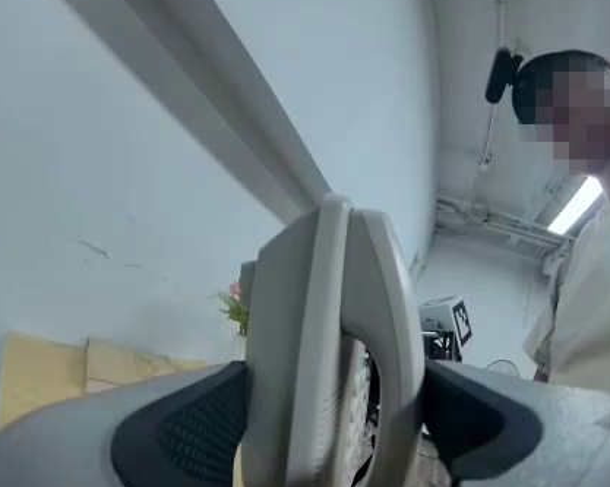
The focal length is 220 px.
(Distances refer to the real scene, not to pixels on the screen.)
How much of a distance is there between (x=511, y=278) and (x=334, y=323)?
3686 millimetres

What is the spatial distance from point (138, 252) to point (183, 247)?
12.0cm

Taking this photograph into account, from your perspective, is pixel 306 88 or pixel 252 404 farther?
pixel 306 88

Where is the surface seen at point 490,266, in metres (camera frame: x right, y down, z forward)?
(2.672, 0.317, 2.508)

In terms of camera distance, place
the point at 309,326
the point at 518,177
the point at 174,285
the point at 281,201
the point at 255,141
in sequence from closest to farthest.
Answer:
the point at 309,326, the point at 174,285, the point at 255,141, the point at 281,201, the point at 518,177

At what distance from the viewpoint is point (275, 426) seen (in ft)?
0.22

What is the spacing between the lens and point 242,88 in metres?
0.50

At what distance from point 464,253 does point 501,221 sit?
2.548 feet

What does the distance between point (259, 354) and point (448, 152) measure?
253.6cm

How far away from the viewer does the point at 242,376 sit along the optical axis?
3.10 inches

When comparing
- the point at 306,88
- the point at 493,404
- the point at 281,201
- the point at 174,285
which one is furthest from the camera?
the point at 281,201

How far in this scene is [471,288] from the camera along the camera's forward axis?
2523 mm

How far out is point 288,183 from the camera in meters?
0.81

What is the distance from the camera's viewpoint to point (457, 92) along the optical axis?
53.57 inches

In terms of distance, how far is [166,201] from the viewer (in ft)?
1.71

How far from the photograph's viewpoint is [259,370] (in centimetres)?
7.8

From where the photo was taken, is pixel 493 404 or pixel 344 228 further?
pixel 344 228

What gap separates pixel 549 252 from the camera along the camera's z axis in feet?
6.52

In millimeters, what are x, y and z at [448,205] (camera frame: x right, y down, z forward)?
(1847, -527, 2493)

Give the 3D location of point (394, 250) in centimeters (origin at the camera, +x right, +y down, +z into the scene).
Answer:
(3.1, 0.2, 7.3)

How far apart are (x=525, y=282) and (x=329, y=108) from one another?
3541 millimetres

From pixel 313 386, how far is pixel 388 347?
2.7 cm

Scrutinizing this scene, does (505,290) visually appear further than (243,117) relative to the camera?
Yes
